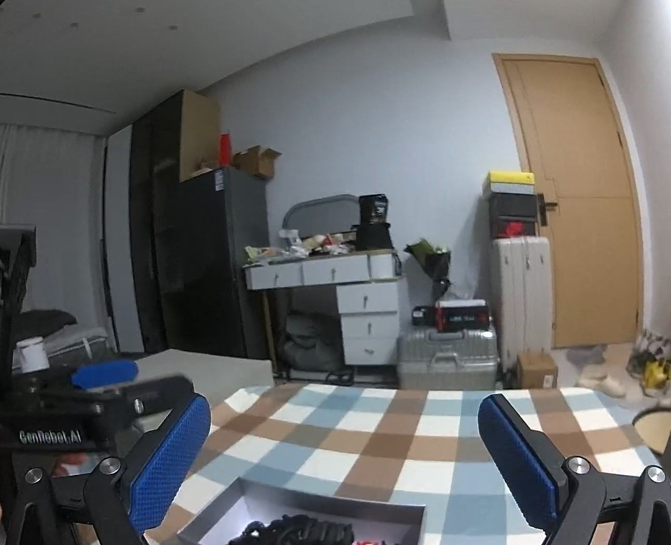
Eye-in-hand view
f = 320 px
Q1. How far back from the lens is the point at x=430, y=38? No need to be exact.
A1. Approx. 1.91 m.

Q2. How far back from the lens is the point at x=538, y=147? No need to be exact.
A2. Approx. 1.73 m.

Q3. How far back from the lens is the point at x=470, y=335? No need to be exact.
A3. Approx. 1.31 m.

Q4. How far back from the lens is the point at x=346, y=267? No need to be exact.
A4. Approx. 1.76 m.

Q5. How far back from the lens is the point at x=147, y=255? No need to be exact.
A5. Approx. 2.48 m.

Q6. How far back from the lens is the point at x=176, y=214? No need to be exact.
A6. Approx. 2.22 m.

